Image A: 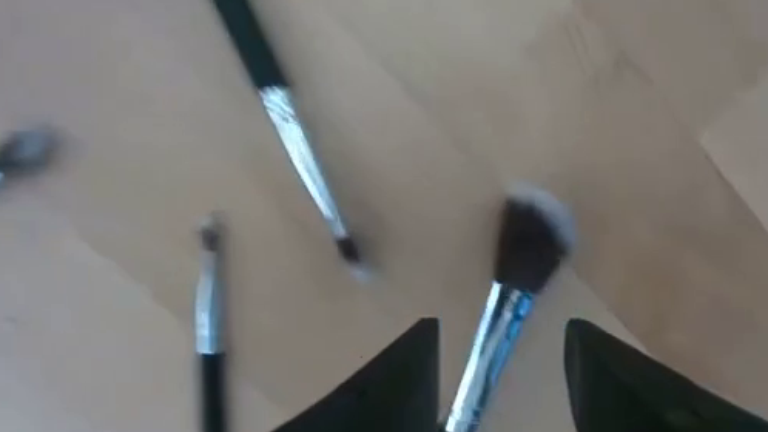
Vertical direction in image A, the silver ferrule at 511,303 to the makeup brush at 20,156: up.
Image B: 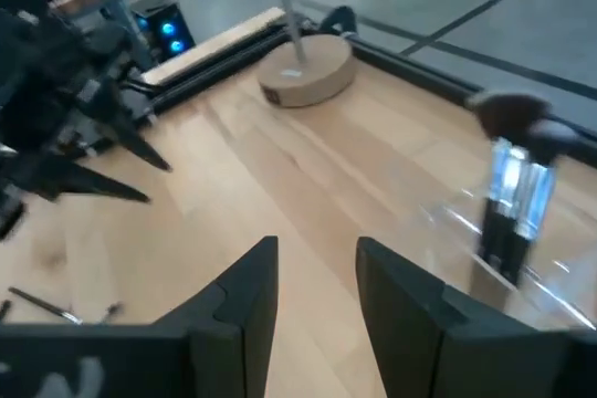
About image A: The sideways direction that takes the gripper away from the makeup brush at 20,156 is right.
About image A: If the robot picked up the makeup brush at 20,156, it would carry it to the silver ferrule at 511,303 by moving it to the right in the frame.
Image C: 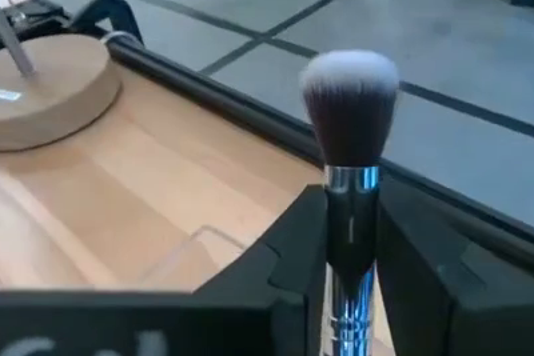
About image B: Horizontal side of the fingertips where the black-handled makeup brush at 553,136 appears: right
